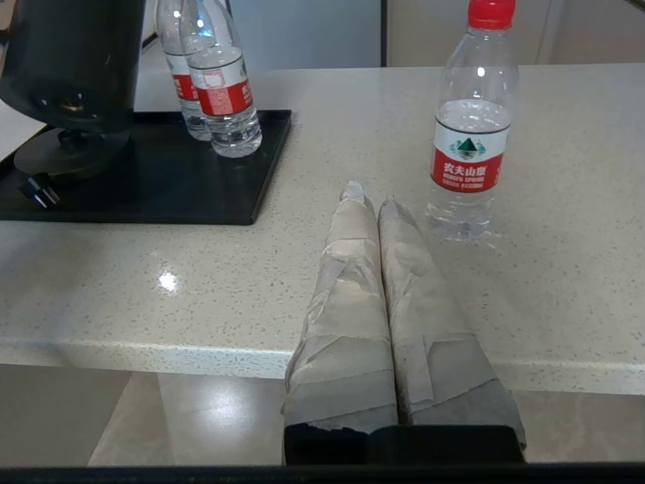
(1) What's the distance between the round base disc at (68, 151) and the kettle at (75, 60)?
Solution: About 13 centimetres.
(2) What's the distance between the small black plug at (41, 191) and pixel (337, 124)?
Solution: About 37 centimetres.
(3) What's the distance between pixel (384, 28) and pixel (79, 404)?
Solution: About 162 centimetres.
(4) What's the distance between pixel (535, 382) and pixel (617, 238)?
Solution: About 18 centimetres.
(5) What's the distance between pixel (259, 220) and pixel (154, 195)?
Solution: About 14 centimetres.
(6) Of the kettle at (75, 60) and the round base disc at (68, 151), which sits deeper in the scene?
Solution: The round base disc.
(7) camera-to-pixel (384, 28) minus camera-to-pixel (535, 382)?
Solution: About 134 centimetres.
